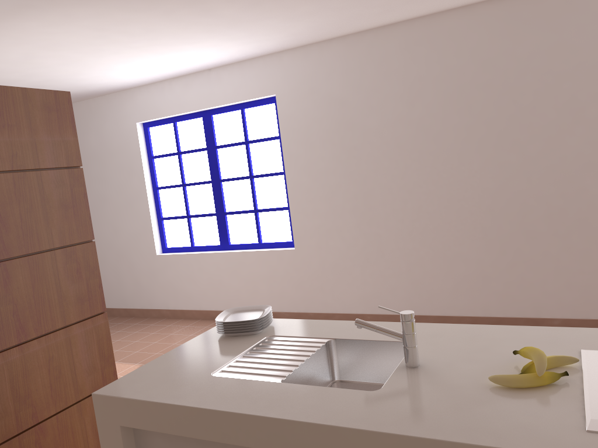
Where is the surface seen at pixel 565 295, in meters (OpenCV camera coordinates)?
(1.98, 0.53, 3.85)

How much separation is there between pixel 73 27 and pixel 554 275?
374 cm

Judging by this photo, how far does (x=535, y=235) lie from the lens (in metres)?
3.88

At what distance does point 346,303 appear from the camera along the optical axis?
4.69 m

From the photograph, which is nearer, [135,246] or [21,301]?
[21,301]

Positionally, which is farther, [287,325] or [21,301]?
[21,301]

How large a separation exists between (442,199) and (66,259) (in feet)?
9.21

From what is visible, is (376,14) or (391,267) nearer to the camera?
(376,14)

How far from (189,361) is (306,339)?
44cm

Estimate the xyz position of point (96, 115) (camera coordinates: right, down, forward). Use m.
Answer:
(-2.25, -1.20, 5.74)

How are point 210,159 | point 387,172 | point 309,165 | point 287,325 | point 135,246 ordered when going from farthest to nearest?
point 135,246, point 210,159, point 309,165, point 387,172, point 287,325

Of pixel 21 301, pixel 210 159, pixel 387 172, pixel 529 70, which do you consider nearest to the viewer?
pixel 21 301

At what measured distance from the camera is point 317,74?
14.7 ft

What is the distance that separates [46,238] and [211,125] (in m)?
2.85

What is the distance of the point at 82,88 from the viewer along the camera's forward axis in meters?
5.15

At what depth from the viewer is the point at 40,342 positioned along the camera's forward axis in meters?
2.50

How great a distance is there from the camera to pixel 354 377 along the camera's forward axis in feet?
6.38

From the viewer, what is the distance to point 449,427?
4.03ft

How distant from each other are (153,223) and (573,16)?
14.1ft

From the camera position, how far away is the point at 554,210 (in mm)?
3800

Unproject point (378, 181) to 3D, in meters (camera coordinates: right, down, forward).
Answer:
(0.67, -0.36, 4.38)

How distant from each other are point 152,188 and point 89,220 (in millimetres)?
2912

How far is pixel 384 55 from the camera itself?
4195mm
